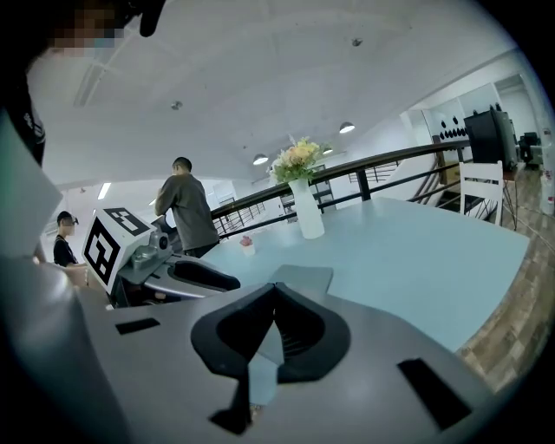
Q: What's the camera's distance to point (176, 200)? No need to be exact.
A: 780 millimetres
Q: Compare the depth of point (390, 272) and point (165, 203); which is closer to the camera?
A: point (390, 272)
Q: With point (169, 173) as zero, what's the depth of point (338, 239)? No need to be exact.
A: -2024 millimetres
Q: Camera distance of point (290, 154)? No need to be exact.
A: 382 millimetres
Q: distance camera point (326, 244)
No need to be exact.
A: 423 millimetres
